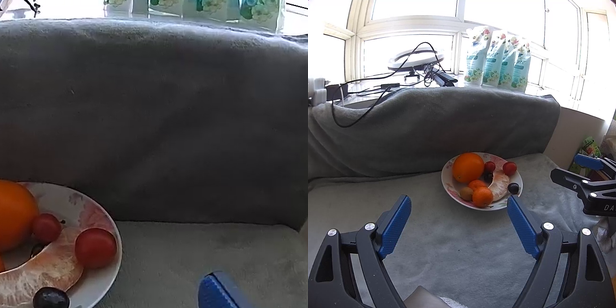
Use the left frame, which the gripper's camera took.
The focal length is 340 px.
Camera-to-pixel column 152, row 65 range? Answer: ~26.4 centimeters
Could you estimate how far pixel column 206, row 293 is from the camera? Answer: ~10.8 centimeters
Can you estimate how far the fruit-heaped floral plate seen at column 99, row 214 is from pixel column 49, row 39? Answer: ~16.2 centimeters
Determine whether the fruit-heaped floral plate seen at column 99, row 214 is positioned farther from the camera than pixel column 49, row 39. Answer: yes
